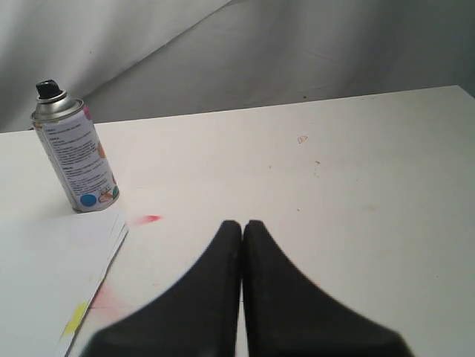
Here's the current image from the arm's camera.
the can major axis length (mm): 166
depth of the can (mm): 418
